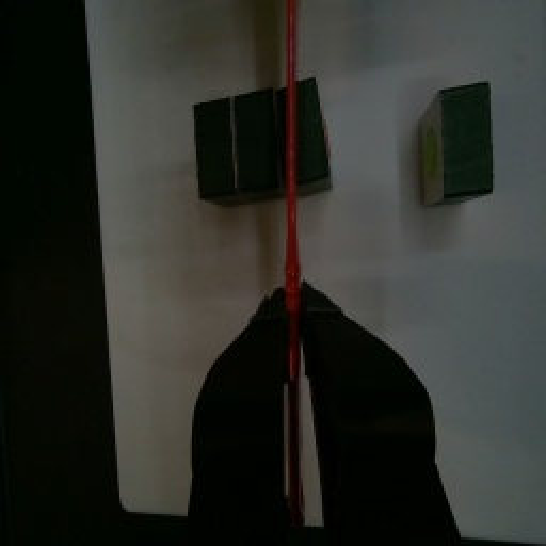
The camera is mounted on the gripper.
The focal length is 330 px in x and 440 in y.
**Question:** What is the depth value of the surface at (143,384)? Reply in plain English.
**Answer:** The depth is 22.1cm.

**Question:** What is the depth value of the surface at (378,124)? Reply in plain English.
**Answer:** The depth is 18.3cm.

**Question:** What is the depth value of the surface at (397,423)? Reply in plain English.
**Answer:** The depth is 7.1cm.

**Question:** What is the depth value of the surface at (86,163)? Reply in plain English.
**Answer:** The depth is 21.9cm.

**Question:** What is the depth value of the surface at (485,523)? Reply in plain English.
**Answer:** The depth is 18.1cm.

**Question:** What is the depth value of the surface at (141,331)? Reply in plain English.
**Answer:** The depth is 21.9cm.

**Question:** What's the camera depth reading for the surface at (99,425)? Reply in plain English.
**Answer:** The depth is 23.0cm.

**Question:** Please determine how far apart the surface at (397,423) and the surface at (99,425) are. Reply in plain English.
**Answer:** The distance is about 22.5cm.

